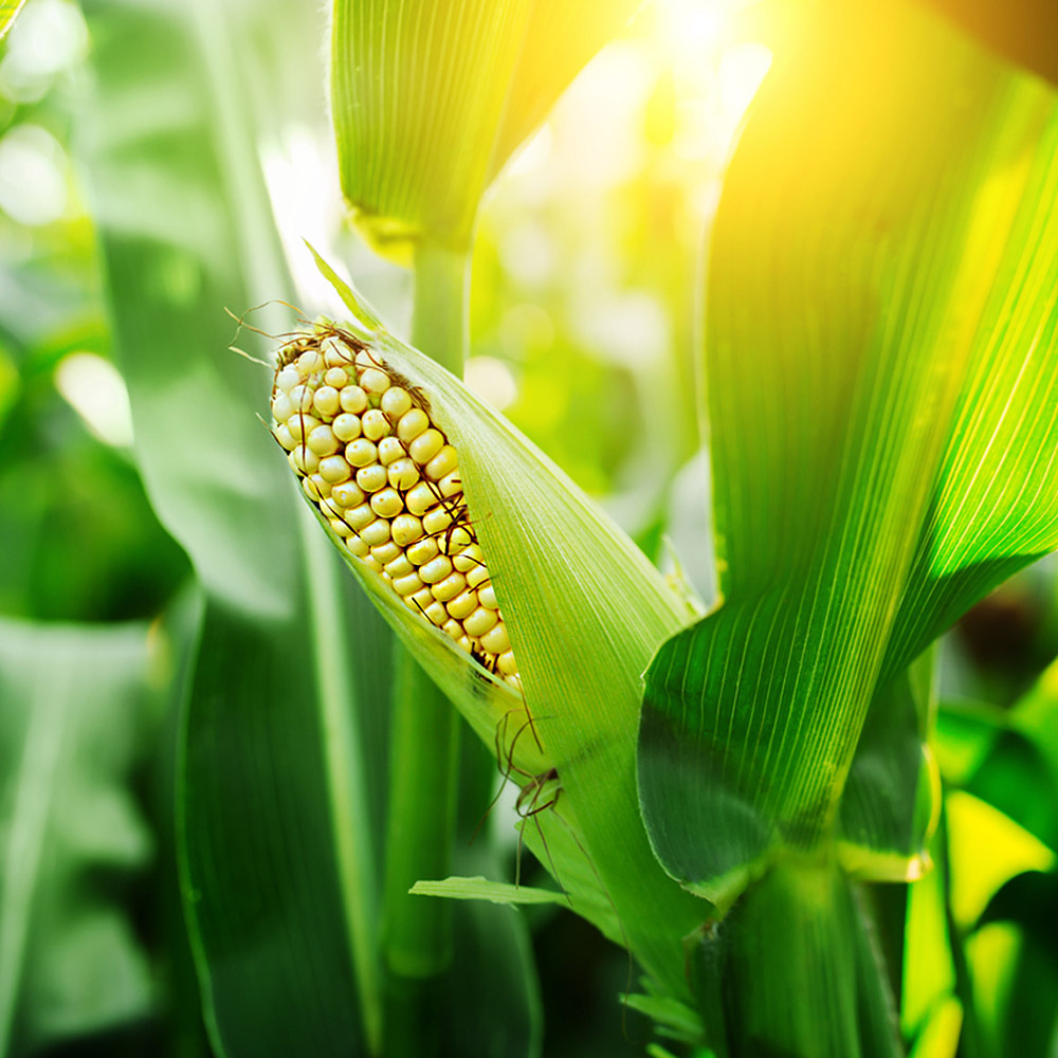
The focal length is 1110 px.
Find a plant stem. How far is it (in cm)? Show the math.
Location: (420, 744)
Edges: (407, 1049), (439, 249)
Size in pixels = √((439 − 407)² + (1049 − 249)²) = 801 px
Physical size ≈ 28.9 cm
Depth = focal length × physical size ÷ size in pixels = 1110 × 28.9 ÷ 801 = 40.0 cm
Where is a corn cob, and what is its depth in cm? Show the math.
Location: (386, 484)
Edges: (297, 334), (520, 690)
Size in pixels = √((520 − 297)² + (690 − 334)²) = 420 px
Physical size ≈ 12.4 cm
Depth = focal length × physical size ÷ size in pixels = 1110 × 12.4 ÷ 420 = 32.8 cm
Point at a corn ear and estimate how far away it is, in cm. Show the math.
Location: (552, 644)
Edges: (325, 269), (685, 988)
Size in pixels = √((685 − 325)² + (988 − 269)²) = 804 px
Physical size ≈ 24.2 cm
Depth = focal length × physical size ÷ size in pixels = 1110 × 24.2 ÷ 804 = 33.4 cm
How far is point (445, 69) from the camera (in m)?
0.33
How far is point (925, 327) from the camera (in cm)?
27.8
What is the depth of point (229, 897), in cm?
45.2
